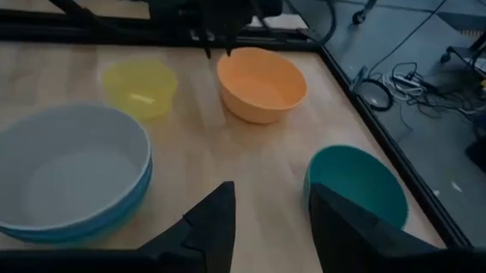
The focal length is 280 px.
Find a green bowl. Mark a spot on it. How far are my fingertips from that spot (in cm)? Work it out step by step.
Where the fingertips would meet: pixel (270, 194), depth ≈ 10.9 cm
Green bowl: pixel (344, 168), depth ≈ 45.0 cm
Ahead = object depth − fingertip depth = 45.0 − 10.9 = 34.1 cm
Right of the fingertips ≈ 15.4 cm
Down from the fingertips ≈ 1.7 cm
Distance = √(ahead² + right² + down²) = √(34.1² + 15.4² + 1.7²) = 37.5 cm
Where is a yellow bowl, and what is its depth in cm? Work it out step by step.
Position in the image: (138, 80)
Edges: (105, 89), (175, 89)
Size in pixels = 175 − 105 = 70 px
True size ≈ 12.1 cm
Distance from the camera = focal length × true size ÷ size in pixels = 280 × 12.1 ÷ 70 = 48.4 cm
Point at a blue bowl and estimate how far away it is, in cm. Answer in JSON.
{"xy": [60, 178], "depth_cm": 35.3}
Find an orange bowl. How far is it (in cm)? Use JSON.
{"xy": [264, 86], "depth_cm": 59.0}
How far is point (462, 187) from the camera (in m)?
1.677
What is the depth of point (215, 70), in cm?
59.1
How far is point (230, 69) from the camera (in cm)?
55.0
